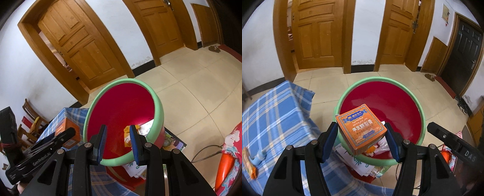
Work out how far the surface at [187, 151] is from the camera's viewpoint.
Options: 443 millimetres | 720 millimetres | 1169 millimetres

443 millimetres

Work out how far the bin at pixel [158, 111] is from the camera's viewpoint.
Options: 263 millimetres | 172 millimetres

172 millimetres

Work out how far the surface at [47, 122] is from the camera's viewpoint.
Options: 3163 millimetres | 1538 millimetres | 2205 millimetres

1538 millimetres

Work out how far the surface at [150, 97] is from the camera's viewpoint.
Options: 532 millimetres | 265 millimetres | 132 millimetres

265 millimetres

